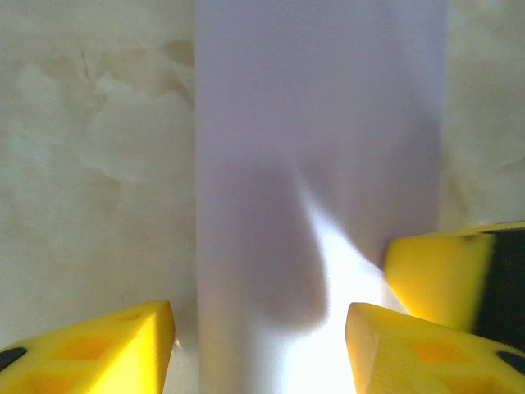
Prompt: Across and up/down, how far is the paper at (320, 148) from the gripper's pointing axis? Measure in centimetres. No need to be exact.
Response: 2 right / 4 up

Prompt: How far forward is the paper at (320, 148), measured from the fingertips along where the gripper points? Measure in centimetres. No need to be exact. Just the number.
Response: 4

